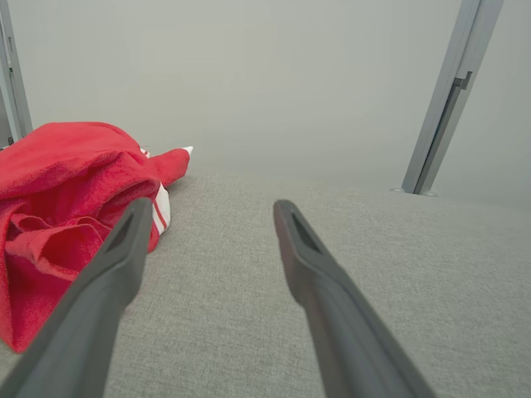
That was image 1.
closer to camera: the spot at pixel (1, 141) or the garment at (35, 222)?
the garment at (35, 222)
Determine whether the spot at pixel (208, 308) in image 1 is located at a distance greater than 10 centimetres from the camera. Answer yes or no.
yes
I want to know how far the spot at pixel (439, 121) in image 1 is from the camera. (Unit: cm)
71.1 centimetres
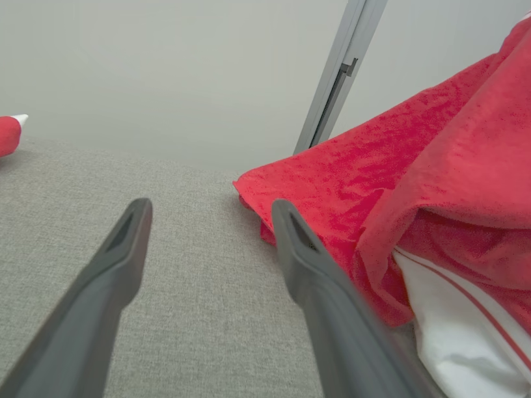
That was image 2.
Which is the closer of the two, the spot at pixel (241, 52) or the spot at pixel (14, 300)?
the spot at pixel (14, 300)
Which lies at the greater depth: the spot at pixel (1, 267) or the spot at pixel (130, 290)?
the spot at pixel (1, 267)
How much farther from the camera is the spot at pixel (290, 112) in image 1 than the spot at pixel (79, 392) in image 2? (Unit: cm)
66.2 centimetres
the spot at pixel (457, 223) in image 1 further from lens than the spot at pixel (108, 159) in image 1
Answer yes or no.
yes
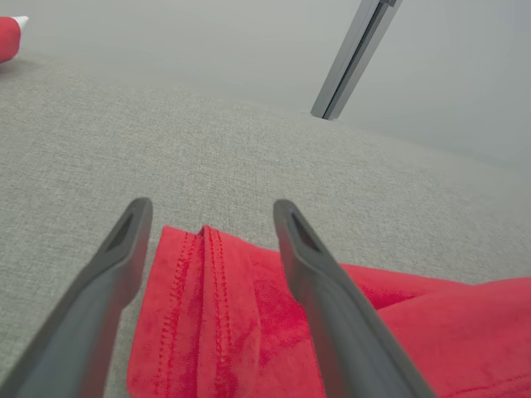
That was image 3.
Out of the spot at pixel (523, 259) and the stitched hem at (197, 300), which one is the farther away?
the spot at pixel (523, 259)
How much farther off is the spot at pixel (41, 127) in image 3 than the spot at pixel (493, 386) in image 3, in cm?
4.7 centimetres
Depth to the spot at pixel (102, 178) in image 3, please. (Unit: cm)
19.8 centimetres
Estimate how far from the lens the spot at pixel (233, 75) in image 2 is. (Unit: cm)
61.4 centimetres
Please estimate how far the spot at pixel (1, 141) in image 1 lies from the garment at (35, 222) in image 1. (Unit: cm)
147.3 centimetres
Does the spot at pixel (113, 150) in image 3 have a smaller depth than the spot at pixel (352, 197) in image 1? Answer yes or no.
yes
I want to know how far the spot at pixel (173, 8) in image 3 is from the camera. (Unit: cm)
54.4 centimetres
